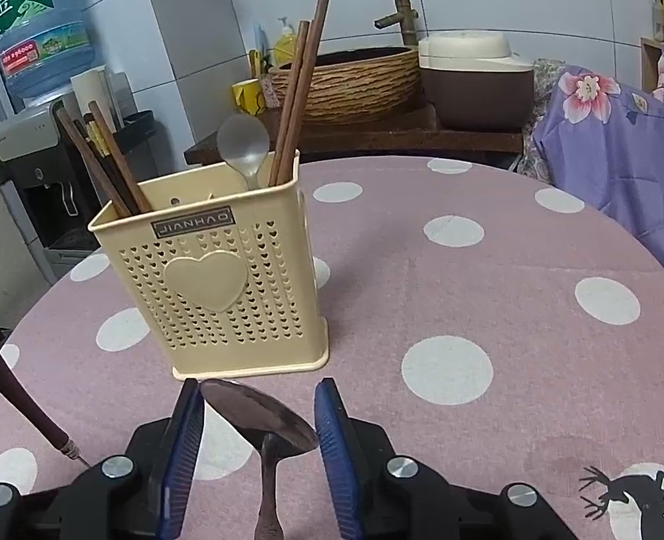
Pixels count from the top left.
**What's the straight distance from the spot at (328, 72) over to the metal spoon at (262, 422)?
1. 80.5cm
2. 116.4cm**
1

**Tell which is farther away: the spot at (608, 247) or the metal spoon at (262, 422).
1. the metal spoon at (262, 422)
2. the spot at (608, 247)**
2

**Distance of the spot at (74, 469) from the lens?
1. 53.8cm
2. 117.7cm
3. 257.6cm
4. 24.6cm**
4

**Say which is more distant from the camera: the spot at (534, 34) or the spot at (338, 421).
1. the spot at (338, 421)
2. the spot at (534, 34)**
2

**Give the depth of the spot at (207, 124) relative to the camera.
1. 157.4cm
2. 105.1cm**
2

